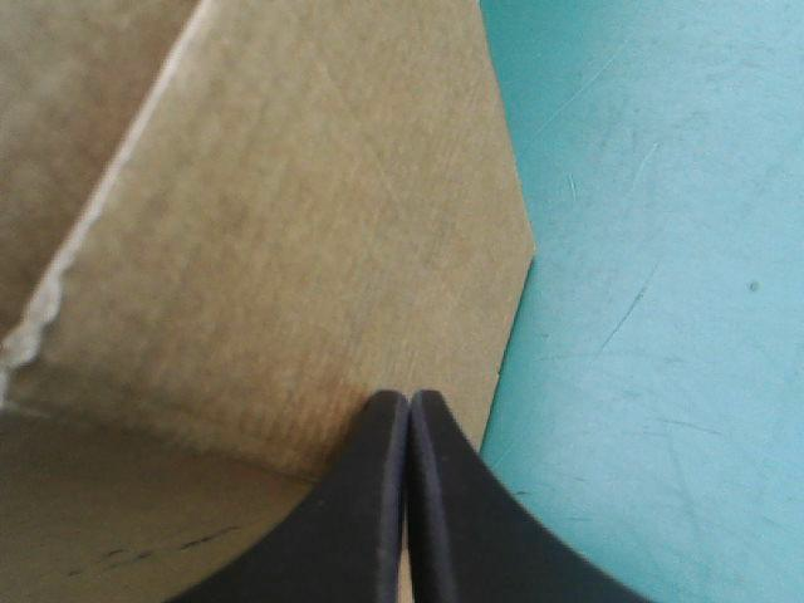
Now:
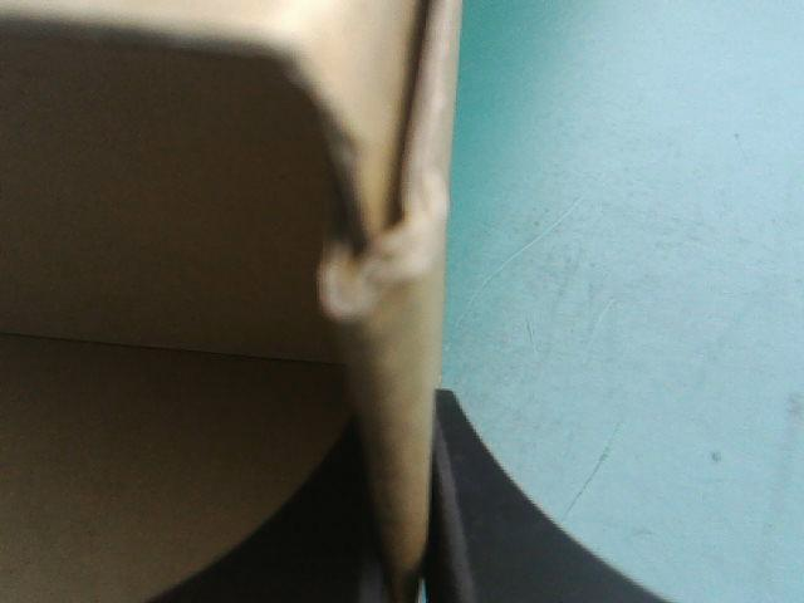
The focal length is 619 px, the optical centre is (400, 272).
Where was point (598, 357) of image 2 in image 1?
[639, 203]
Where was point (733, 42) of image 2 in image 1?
out of view
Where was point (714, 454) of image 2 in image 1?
[751, 284]
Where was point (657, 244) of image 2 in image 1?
[709, 77]
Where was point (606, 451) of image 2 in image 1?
[642, 291]
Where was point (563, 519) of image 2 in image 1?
[599, 353]
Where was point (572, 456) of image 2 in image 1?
[609, 299]
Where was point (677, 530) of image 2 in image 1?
[708, 356]
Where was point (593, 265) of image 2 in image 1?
[638, 110]
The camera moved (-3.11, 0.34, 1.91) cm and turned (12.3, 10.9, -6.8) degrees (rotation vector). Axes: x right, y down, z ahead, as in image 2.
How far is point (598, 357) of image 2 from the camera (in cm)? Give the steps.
In image 1: (639, 203)
Lens distortion: small
With the camera's turn undone = (639, 203) rotated by (-12.3, -10.9, 6.8) degrees = (510, 357)
Shift in x = 510 - 598 = -88 px
Pixels from centre = 510 - 400 = 110 px
Depth = (focal length · move right - pixels from centre · move ahead) / shift = (619 · (-3.11) - 110 · 1.91) / (-88) = (-1925.09 - 210.1) / (-88) = -2135.19 / (-88) = 24.3 cm
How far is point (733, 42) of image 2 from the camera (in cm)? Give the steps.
In image 1: out of view, so can't triangulate
Depth by eye ≈ 36.3 cm
